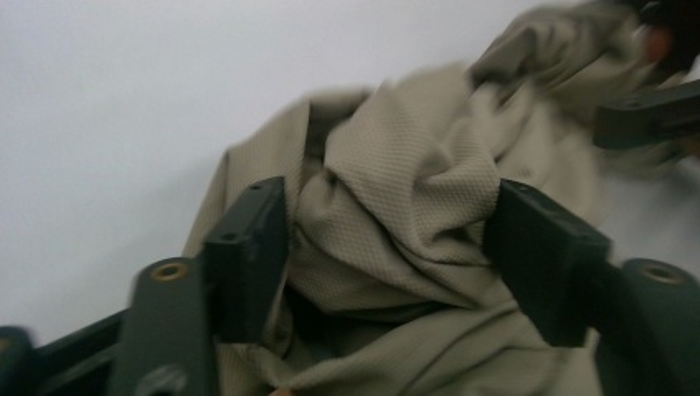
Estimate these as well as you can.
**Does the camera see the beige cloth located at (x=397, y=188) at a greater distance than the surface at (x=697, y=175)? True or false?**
false

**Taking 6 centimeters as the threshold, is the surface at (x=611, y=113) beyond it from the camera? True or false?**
true

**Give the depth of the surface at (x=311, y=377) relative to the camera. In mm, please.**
102 millimeters.

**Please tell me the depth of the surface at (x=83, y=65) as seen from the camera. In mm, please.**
Close to 200 millimeters.

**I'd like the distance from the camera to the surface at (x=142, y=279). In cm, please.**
6.8 centimeters or so.

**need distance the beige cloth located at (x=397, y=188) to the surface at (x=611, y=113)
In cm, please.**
About 12.1 centimeters, straight-line.

